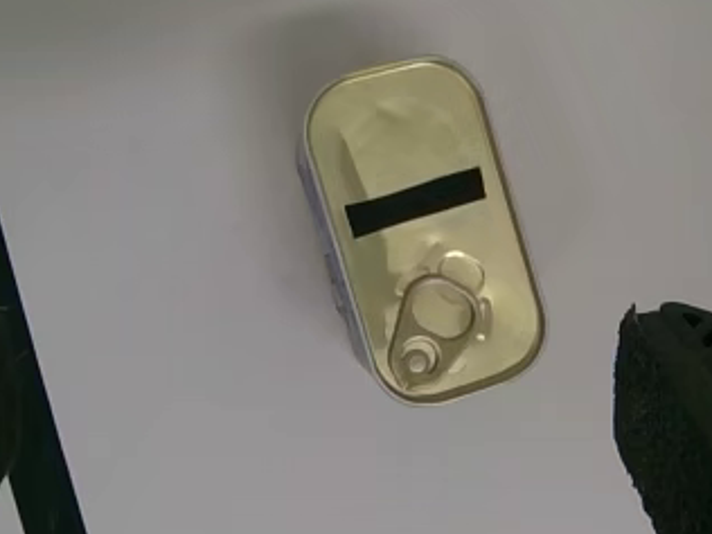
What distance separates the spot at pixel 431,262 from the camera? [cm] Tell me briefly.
Looks like 26.4 cm.
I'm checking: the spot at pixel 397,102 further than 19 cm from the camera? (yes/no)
Yes
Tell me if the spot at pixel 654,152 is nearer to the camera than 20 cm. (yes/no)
No
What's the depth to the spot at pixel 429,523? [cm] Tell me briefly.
I'd estimate 30.7 cm.
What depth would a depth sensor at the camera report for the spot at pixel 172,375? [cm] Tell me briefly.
I'd estimate 29.4 cm.
